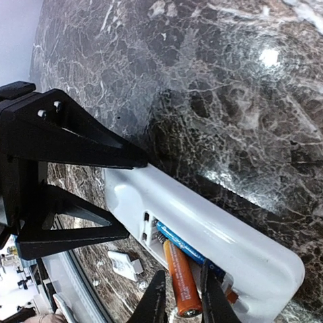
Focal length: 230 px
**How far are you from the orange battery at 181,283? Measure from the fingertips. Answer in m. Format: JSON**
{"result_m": 0.003}

